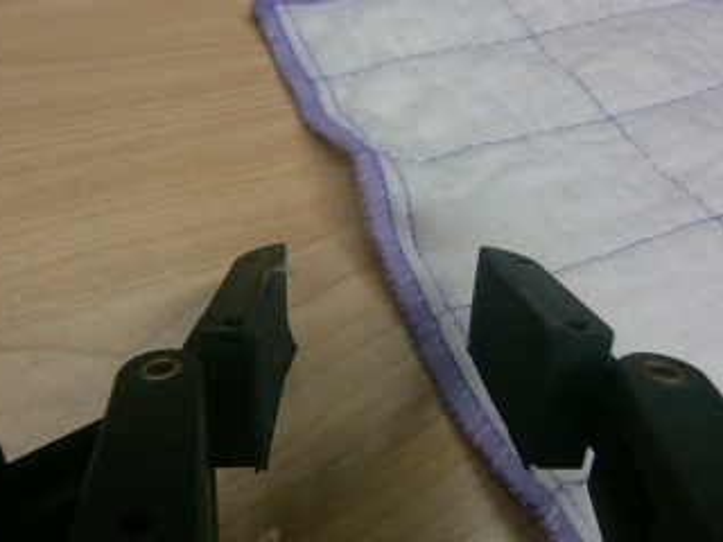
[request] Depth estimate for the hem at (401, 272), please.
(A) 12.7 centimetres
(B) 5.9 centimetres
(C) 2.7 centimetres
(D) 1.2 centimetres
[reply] (A) 12.7 centimetres
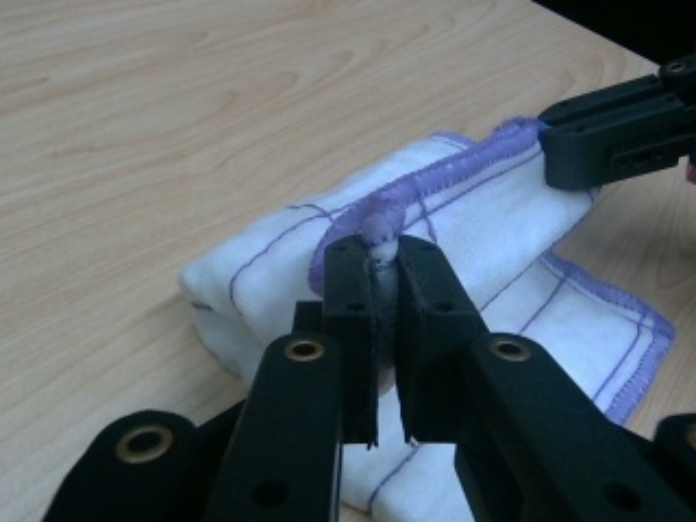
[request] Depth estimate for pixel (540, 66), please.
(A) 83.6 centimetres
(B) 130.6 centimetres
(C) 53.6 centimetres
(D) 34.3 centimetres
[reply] (D) 34.3 centimetres
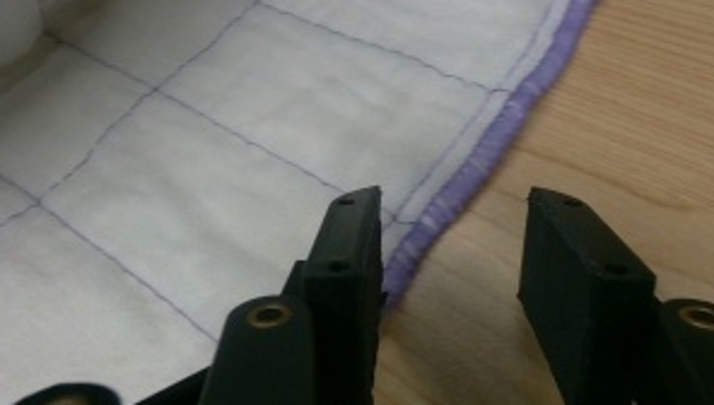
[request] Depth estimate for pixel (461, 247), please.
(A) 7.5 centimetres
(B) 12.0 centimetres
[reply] (B) 12.0 centimetres
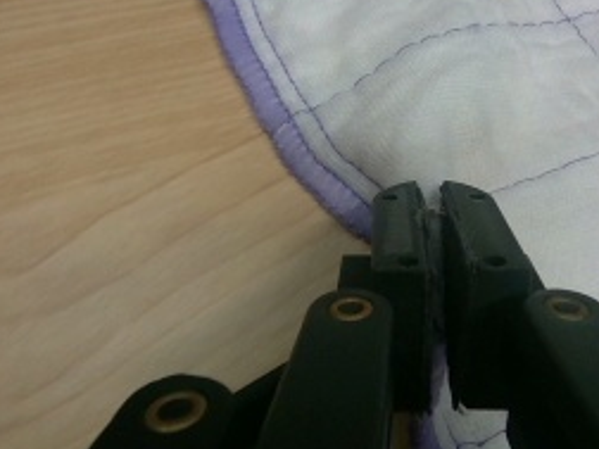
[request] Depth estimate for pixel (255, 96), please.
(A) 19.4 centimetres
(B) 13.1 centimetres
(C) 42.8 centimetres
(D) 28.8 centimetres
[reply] (B) 13.1 centimetres
